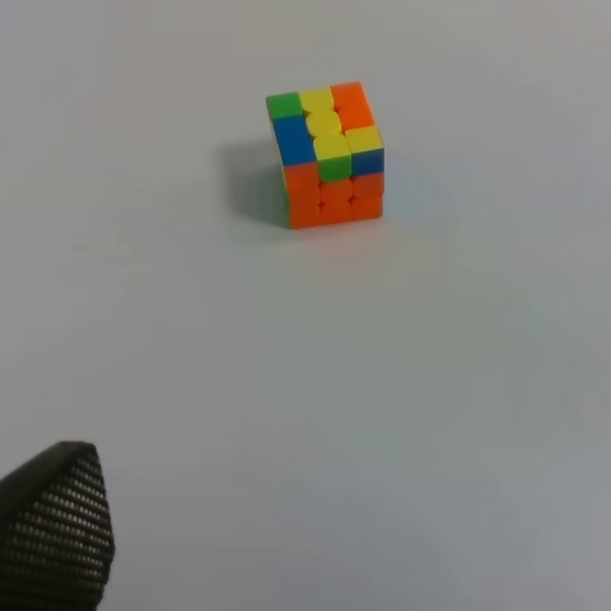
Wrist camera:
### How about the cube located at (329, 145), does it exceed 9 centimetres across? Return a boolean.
False

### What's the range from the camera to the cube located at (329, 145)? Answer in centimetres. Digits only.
41.9

